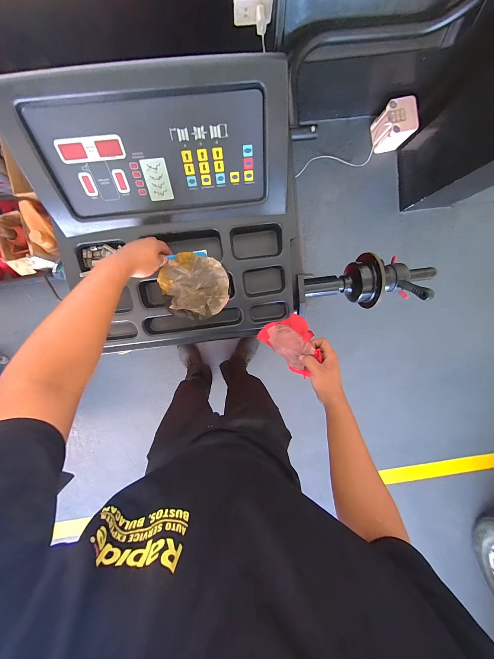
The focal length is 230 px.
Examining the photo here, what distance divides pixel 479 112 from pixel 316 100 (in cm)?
66.4

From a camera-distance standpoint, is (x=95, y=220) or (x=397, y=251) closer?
(x=95, y=220)

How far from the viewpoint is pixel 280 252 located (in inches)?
22.83

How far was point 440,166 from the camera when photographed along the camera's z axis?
3.438 ft

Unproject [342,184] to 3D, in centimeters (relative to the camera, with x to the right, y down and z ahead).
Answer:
(52.4, -79.3, 128.8)

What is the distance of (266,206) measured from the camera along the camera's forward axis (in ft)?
1.74

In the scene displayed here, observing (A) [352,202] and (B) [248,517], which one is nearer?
(B) [248,517]

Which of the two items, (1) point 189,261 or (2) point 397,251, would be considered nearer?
(1) point 189,261

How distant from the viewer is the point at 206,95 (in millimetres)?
402

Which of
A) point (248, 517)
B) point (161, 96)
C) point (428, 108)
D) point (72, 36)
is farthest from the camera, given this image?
point (428, 108)

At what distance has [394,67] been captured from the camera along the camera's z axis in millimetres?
1048

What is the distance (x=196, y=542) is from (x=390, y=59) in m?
1.73

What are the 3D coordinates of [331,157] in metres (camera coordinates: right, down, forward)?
(0.449, -0.913, 1.246)

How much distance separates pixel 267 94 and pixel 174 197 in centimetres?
24.9

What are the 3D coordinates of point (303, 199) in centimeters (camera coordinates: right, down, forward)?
(31.4, -71.8, 130.0)

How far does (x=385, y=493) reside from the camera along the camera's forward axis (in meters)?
0.39

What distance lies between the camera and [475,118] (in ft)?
2.89

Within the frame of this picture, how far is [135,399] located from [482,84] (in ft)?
7.06

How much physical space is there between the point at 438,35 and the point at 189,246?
3.283 feet

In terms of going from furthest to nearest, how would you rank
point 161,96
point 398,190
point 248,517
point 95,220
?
1. point 398,190
2. point 95,220
3. point 161,96
4. point 248,517

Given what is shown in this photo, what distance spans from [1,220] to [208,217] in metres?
1.10

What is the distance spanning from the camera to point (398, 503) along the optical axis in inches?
73.12

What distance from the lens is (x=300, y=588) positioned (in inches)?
7.67
